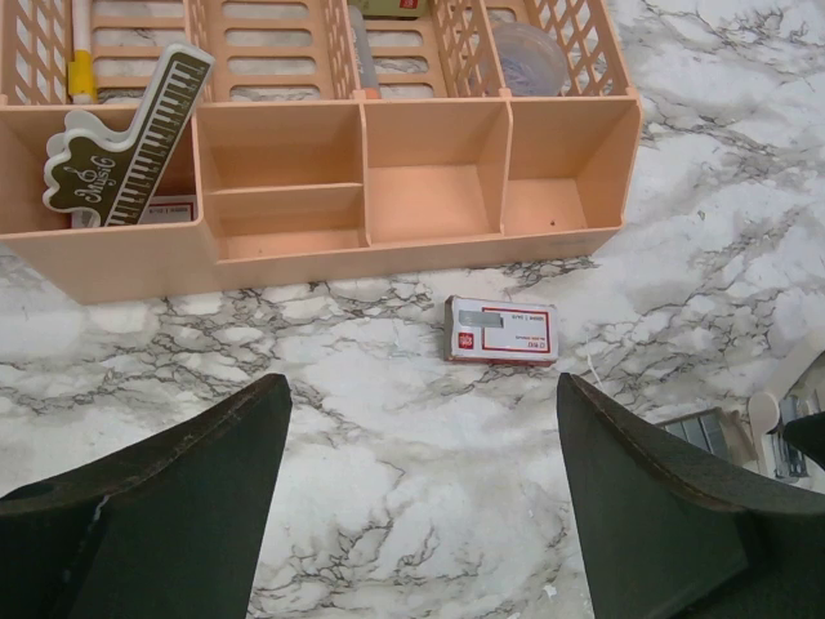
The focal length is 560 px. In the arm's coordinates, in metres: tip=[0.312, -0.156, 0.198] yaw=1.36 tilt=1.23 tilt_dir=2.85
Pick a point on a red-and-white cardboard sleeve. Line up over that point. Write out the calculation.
Red-and-white cardboard sleeve: at (500, 329)
Spot straight below the gripper: (361, 457)
Gap right in the picture: about 0.078 m
Gap up in the picture: about 0.075 m
Picture right, in the arm's axes = (cos(yaw), sin(yaw)) = (cos(1.36), sin(1.36)) = (0.209, 0.978)
Picture up, in the arm's axes = (-sin(yaw), cos(yaw)) = (-0.978, 0.209)
Move = gap right * picture right + gap up * picture up = 0.078 * (0.209, 0.978) + 0.075 * (-0.978, 0.209) = (-0.057, 0.092) m
New position = tip + move = (0.312, -0.156) + (-0.057, 0.092) = (0.255, -0.064) m
Distance to move = sqrt((-0.057)^2 + 0.092^2) = 0.108 m
Lined up before moving (within 0.02 m)? 0.108 >= 0.02, so no
